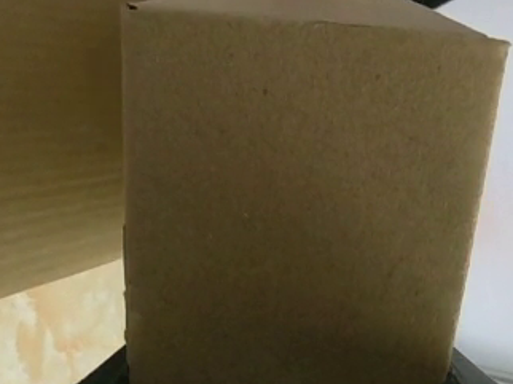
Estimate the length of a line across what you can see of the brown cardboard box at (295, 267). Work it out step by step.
Actual size ≈ 5.0 cm
Opposite edges: (125, 256), (464, 279)
Apparent size = sqrt((464 - 125)^2 + (279 - 256)^2) = 340 px
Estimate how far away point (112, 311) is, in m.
0.327
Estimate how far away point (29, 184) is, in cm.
20.0
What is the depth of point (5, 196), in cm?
19.2
